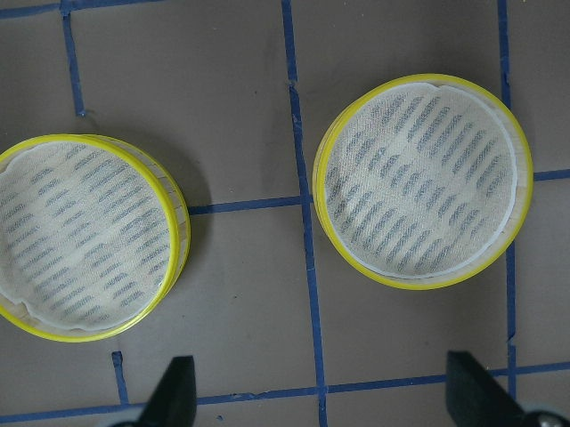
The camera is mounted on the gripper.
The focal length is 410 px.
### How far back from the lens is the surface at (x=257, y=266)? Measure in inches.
approx. 19.4 in

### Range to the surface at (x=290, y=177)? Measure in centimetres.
approx. 47.9 cm

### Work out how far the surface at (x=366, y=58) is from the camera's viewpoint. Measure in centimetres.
approx. 46.2 cm

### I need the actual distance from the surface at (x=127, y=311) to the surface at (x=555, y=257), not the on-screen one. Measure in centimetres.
approx. 50.2 cm

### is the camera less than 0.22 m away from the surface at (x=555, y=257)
no

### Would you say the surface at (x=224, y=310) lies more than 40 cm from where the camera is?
yes

